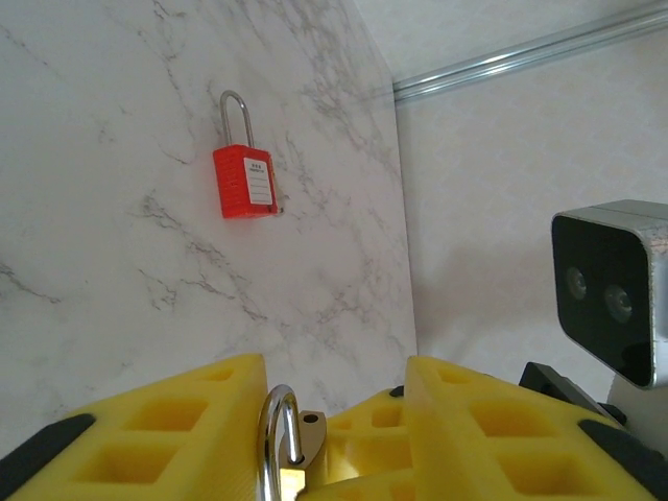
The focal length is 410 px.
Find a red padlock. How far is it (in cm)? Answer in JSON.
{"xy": [244, 169], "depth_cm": 26.2}
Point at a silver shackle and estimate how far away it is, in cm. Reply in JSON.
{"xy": [225, 94], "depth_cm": 27.5}
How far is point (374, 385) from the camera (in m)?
0.479
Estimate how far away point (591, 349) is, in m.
0.122
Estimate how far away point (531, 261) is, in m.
0.685
